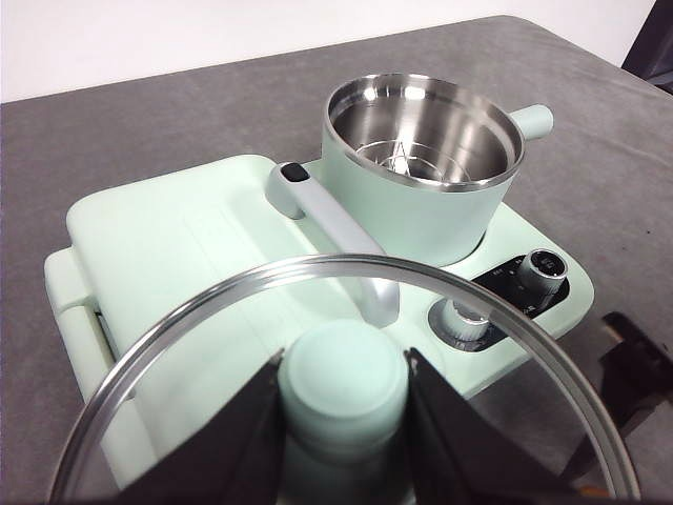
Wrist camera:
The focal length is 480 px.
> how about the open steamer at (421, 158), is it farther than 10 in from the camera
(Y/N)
Y
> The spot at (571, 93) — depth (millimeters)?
761
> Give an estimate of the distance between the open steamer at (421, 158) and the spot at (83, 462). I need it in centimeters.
37.1
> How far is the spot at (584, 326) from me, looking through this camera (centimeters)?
43.6
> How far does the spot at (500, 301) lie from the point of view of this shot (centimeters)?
17.5
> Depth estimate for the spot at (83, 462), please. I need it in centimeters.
13.4
